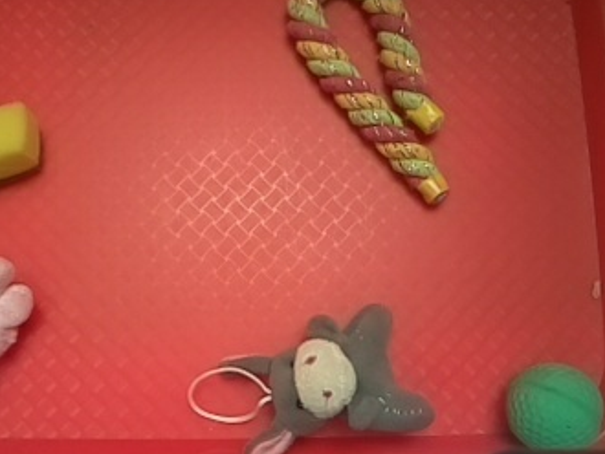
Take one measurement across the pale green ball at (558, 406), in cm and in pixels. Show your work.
True size ≈ 4.5 cm
Opposite edges: (506, 406), (604, 406)
Size in pixels = 604 - 506 = 98 px
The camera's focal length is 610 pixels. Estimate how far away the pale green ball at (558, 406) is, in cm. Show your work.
Distance = focal length · true size / size in pixels = 610 · 4.5 / 98 = 28.0 cm
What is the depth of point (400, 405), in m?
0.281
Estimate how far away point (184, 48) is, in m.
0.328
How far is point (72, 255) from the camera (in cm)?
31.7
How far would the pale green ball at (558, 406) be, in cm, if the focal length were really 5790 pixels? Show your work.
Distance = focal length · true size / size in pixels = 5790 · 4.5 / 98 = 265.9 cm
